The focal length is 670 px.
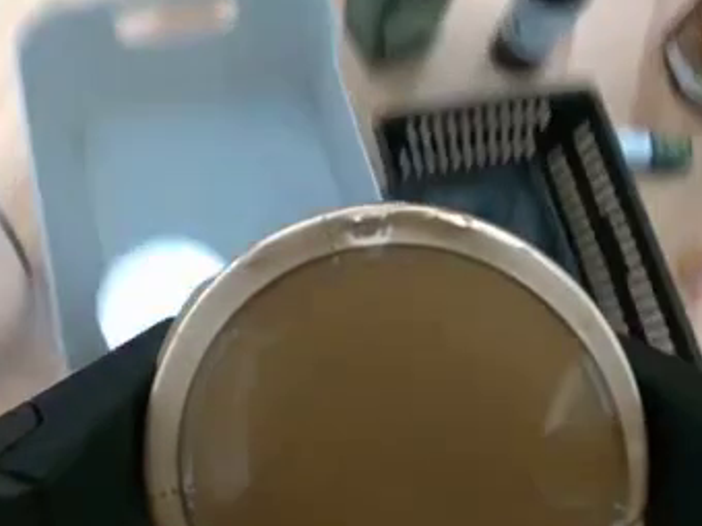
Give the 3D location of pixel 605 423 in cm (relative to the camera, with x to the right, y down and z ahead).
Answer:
(3.0, 1.9, 8.2)

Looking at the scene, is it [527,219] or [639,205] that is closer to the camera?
[639,205]

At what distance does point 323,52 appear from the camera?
1.044 ft

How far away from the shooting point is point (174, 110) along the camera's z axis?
35.0 centimetres

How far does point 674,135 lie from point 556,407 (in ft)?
1.171

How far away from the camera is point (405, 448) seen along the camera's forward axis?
0.081 meters

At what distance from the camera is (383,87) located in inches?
14.72

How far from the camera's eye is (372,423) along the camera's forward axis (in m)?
0.081

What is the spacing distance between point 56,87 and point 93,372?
25.9 cm

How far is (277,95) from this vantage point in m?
0.355

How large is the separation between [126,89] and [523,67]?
216mm

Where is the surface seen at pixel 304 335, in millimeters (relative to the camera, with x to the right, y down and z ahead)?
(-6, 9, 81)

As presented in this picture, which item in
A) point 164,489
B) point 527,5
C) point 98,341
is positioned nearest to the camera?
point 164,489

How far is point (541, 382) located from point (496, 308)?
10mm

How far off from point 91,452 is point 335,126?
0.921 feet

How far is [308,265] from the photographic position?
8.1cm

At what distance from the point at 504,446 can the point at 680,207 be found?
0.338 meters

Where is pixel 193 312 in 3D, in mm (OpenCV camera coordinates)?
(-19, 6, 80)

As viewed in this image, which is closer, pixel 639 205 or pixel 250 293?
pixel 250 293

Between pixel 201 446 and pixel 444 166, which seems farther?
pixel 444 166

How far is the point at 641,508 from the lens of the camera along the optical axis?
0.083m

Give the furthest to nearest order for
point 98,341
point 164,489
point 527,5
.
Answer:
point 527,5
point 98,341
point 164,489

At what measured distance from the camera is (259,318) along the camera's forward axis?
0.265ft
